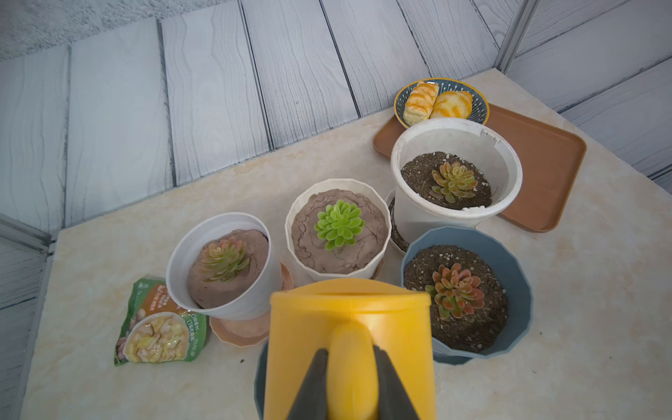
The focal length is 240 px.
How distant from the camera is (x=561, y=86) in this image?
562mm

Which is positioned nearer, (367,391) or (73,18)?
(367,391)

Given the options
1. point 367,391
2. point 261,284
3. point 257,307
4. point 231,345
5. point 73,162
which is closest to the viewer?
point 367,391

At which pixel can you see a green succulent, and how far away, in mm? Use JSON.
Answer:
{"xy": [338, 223], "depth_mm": 294}

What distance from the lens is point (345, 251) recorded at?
29.6cm

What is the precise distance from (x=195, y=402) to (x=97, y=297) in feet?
0.858

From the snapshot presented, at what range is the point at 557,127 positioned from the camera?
528mm

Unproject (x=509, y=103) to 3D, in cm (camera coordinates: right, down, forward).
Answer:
(40.6, -27.5, 57.9)

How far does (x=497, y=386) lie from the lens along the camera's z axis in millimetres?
314

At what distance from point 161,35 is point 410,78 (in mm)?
504

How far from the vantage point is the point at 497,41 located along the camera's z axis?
2.012 ft

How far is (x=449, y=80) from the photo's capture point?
0.566 m

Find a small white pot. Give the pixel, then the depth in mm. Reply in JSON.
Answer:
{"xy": [222, 262], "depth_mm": 297}

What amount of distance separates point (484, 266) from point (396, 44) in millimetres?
474

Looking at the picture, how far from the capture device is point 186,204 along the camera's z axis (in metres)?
0.485

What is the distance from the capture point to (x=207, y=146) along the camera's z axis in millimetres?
501

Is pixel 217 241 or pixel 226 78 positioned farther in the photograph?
pixel 226 78

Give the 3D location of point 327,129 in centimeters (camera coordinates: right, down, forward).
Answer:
(-4.1, -21.9, 59.2)

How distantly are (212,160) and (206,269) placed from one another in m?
0.321
